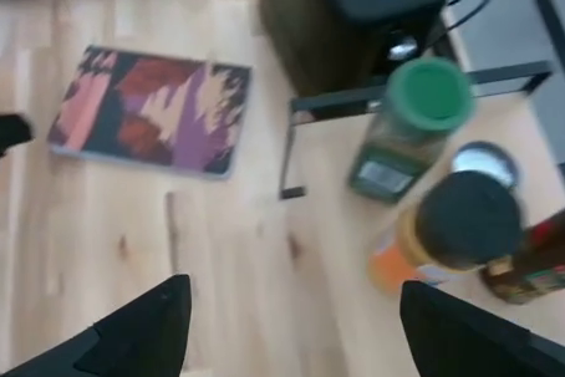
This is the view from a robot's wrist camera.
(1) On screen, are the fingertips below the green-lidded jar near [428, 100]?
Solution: Yes.
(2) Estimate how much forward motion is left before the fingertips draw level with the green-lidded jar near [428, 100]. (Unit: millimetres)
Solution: Still 121 mm.
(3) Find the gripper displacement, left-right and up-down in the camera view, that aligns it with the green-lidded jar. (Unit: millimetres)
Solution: Shift 75 mm to the right and 45 mm up.
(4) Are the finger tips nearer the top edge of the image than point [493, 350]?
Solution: Yes.
